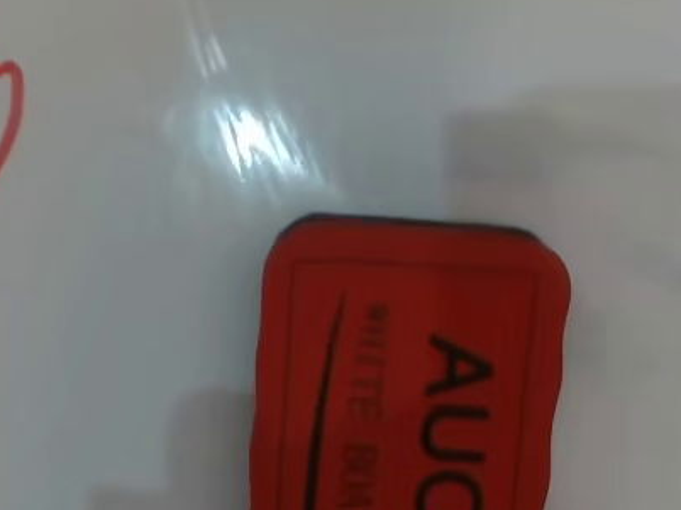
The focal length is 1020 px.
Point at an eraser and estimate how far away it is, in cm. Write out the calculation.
Position in the image: (407, 492)
Opposite edges: (251, 479), (543, 503)
Span in pixels = sqrt((543 - 251)^2 + (503 - 479)^2) = 293 px
Physical span: about 5.4 cm
Depth = focal length * physical span / span in pixels = 1020 * 5.4 / 293 = 18.8 cm
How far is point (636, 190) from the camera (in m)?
0.199
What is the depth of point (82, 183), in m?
0.201
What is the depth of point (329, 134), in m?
0.198
